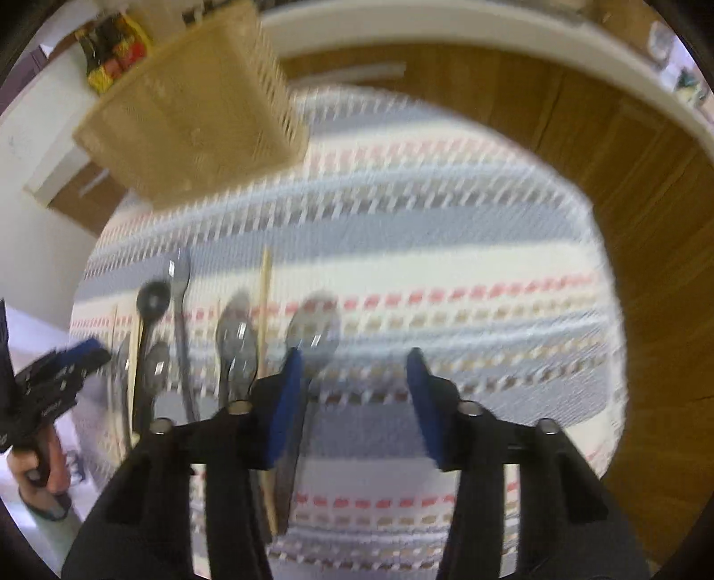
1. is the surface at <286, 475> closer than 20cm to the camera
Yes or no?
Yes.
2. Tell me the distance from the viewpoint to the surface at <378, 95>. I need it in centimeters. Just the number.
24.4
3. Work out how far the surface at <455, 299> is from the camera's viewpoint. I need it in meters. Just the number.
0.164
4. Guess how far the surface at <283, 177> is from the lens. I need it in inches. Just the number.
8.3
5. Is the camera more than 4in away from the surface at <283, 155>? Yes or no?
Yes.
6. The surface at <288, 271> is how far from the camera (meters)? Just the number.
0.184
